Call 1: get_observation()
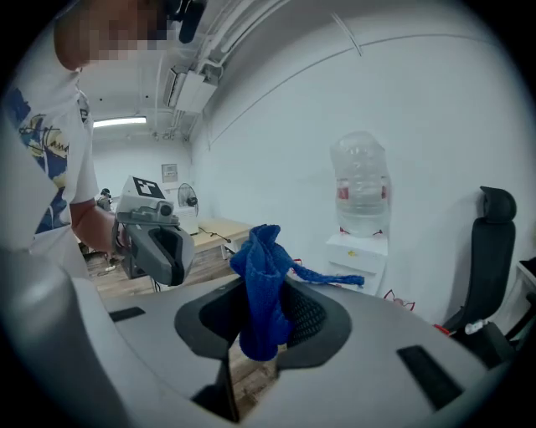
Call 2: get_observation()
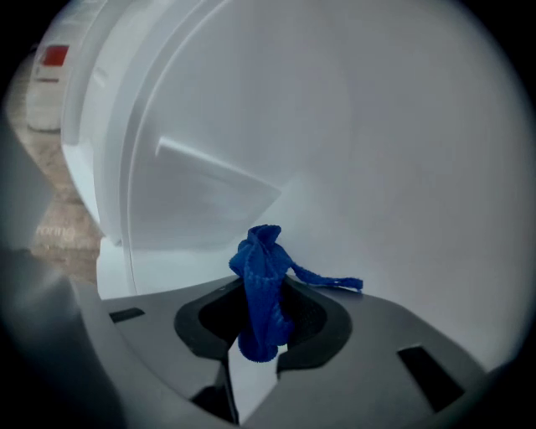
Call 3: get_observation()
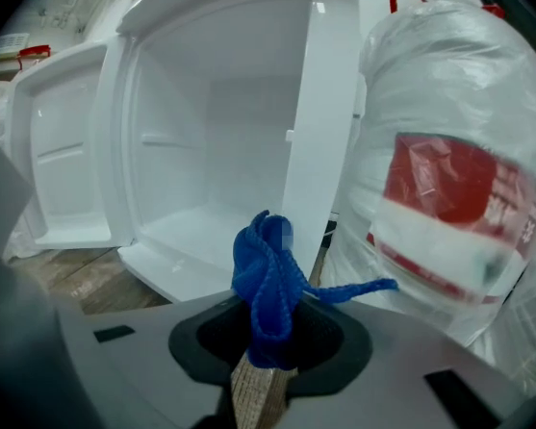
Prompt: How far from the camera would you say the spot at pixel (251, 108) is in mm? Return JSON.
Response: {"value_mm": 231}

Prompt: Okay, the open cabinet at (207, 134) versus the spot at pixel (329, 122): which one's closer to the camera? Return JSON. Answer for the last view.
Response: {"value": "spot at pixel (329, 122)"}

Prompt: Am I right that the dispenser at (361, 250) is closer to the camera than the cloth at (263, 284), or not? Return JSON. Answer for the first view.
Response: {"value": false}

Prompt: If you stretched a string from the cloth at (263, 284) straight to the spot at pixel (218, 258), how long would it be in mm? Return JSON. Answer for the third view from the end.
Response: {"value_mm": 2353}

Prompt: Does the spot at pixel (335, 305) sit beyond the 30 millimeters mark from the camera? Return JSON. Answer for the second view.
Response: {"value": true}

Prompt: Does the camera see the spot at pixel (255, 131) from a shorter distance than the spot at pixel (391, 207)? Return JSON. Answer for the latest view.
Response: {"value": false}

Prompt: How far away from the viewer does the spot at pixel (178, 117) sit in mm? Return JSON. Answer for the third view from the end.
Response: {"value_mm": 2127}

